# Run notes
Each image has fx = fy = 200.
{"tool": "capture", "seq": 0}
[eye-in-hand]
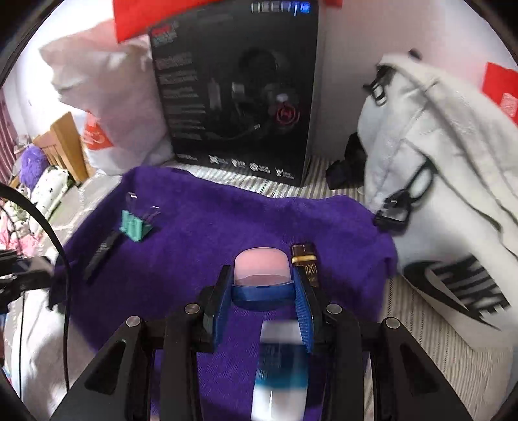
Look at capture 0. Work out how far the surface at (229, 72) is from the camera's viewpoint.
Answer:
0.17 m
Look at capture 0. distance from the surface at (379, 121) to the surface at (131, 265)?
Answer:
0.29 m
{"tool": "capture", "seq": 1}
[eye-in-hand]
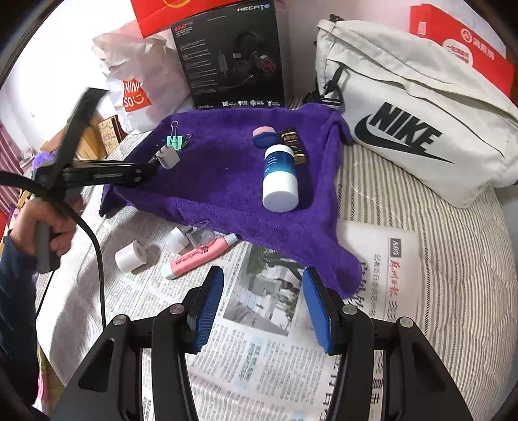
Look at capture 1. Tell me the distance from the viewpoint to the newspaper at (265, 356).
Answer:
0.14 m
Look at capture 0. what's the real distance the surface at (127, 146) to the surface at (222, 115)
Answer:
0.16 m
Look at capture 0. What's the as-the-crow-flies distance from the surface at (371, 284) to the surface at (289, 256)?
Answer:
0.08 m
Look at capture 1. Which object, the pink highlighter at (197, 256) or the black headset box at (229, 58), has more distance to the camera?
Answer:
the black headset box
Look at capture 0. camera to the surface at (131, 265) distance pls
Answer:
0.18 m
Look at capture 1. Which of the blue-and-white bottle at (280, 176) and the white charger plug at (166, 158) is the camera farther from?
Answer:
the white charger plug
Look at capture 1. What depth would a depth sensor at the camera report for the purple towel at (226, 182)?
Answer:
0.25 m
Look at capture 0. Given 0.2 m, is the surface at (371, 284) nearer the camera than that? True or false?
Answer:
true
